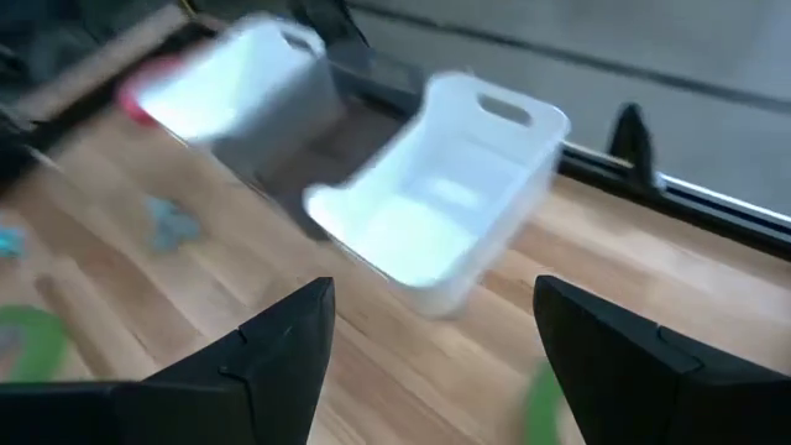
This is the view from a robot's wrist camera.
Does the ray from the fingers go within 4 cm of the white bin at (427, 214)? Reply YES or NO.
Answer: NO
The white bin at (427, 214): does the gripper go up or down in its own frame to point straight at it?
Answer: down
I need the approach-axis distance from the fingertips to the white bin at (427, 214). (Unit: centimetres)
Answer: 26.8 cm
